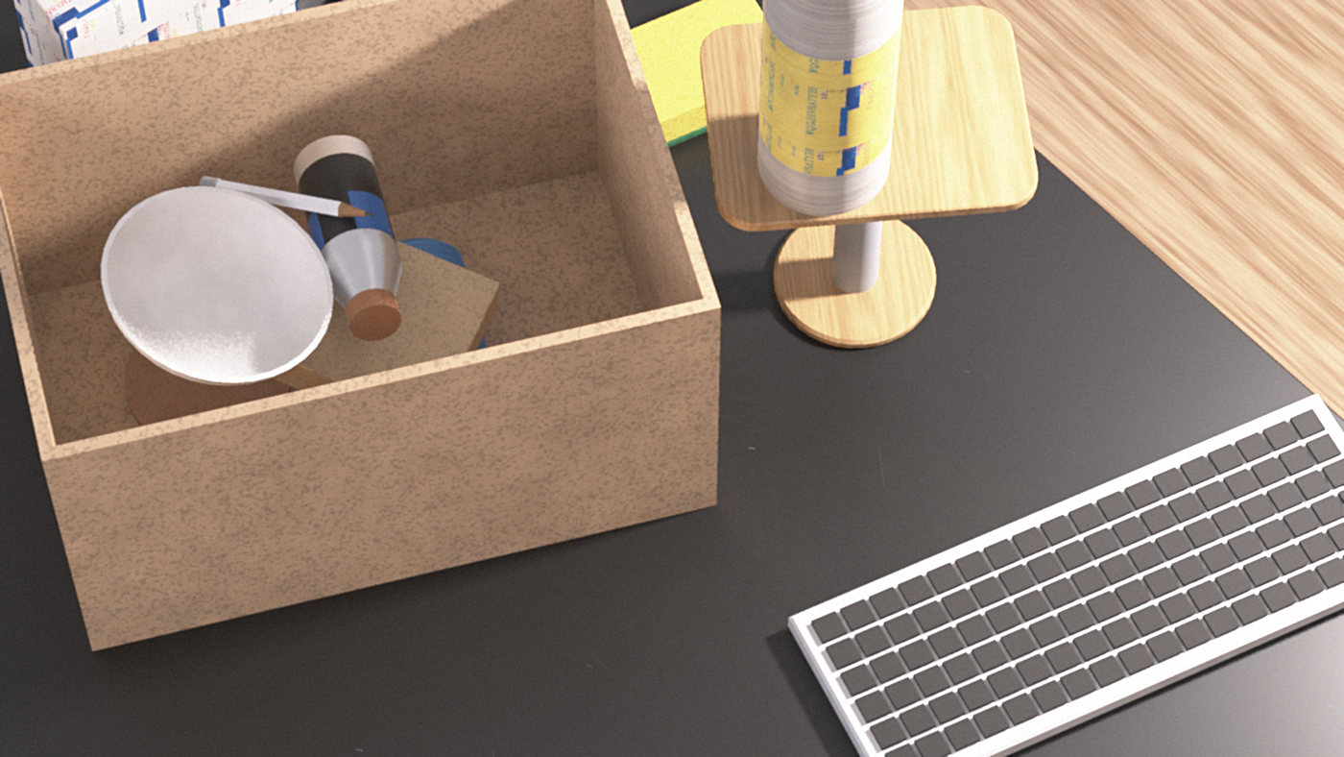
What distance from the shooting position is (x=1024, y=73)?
3331mm

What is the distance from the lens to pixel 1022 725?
2277mm

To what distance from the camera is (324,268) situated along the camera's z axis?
7.420ft

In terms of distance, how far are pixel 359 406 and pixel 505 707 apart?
0.231 meters

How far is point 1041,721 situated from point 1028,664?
0.036 m

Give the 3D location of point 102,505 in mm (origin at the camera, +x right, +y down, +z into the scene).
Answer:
(-315, 70, 2185)

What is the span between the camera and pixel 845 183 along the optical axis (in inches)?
88.06

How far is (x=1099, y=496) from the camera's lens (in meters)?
2.357

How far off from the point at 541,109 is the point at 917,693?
1.424ft

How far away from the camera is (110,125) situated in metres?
2.320

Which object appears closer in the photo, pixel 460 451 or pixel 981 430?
pixel 460 451

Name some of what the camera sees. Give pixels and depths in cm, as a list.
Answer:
- keyboard (1092, 597): 232.1 cm
- bottle (353, 239): 226.1 cm

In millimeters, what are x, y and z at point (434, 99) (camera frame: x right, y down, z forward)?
(-143, -168, 2384)

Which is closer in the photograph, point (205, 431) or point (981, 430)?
point (205, 431)

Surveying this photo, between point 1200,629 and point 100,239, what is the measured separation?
70.6cm

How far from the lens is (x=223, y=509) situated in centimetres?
222.2

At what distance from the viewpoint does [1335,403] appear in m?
3.161

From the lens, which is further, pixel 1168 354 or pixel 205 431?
pixel 1168 354
